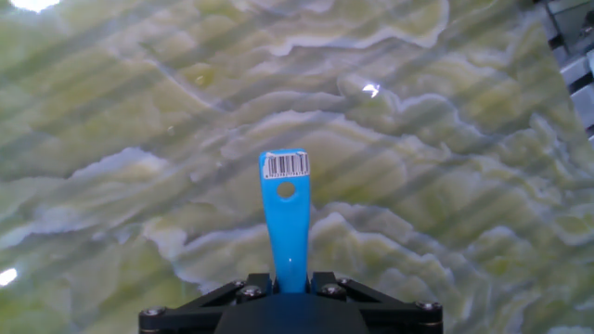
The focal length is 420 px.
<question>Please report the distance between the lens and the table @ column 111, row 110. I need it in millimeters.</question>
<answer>277 millimeters</answer>
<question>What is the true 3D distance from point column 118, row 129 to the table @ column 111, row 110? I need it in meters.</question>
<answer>0.013 meters</answer>
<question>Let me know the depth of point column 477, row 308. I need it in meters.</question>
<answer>0.336 meters</answer>
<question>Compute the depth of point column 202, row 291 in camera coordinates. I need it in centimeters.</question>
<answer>29.5 centimeters</answer>
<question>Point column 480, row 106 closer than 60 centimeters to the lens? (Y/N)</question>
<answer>Y</answer>
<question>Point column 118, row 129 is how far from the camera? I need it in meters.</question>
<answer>0.279 meters</answer>
